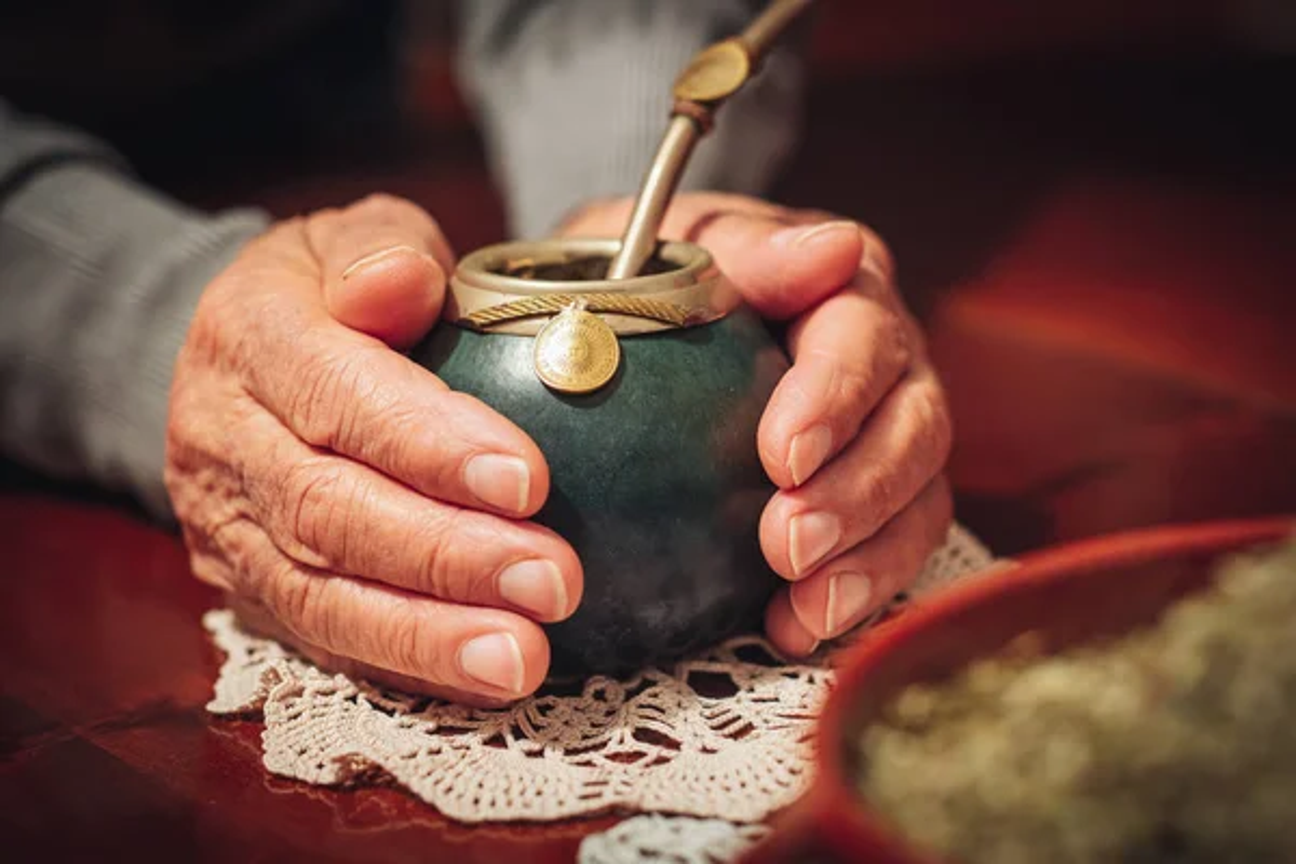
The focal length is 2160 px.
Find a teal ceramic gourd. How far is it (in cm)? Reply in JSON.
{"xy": [636, 452], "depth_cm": 48.8}
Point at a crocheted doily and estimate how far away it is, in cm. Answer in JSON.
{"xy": [556, 735], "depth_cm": 49.1}
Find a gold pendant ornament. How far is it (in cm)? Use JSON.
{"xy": [575, 351], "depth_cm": 48.7}
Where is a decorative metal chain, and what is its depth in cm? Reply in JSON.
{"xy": [590, 305], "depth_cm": 49.3}
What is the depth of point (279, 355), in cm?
52.2
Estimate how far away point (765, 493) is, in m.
0.507
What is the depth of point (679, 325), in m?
0.506
